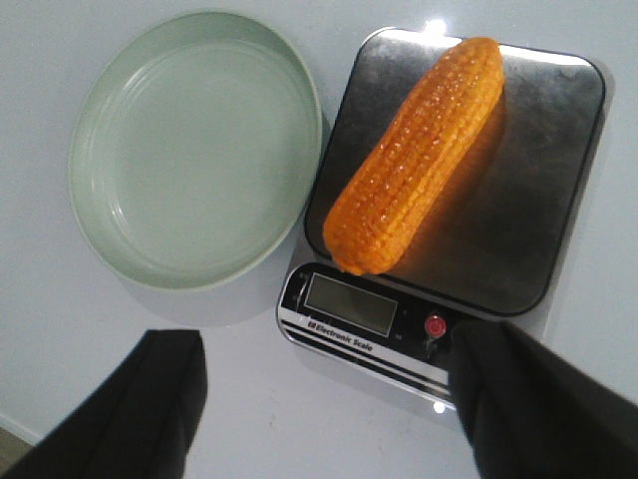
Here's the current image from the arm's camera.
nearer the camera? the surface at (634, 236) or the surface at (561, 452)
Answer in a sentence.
Out of the surface at (634, 236) and the surface at (561, 452), closest to the camera is the surface at (561, 452).
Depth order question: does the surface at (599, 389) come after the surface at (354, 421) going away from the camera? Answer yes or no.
no
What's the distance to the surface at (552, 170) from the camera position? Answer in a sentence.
The range from the camera to the surface at (552, 170) is 255 millimeters.
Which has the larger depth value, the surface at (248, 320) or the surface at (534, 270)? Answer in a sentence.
Seen from the camera, of the surface at (248, 320) and the surface at (534, 270) the further one is the surface at (248, 320).
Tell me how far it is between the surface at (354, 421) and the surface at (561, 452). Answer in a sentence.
The surface at (354, 421) and the surface at (561, 452) sit about 251 millimeters from each other.
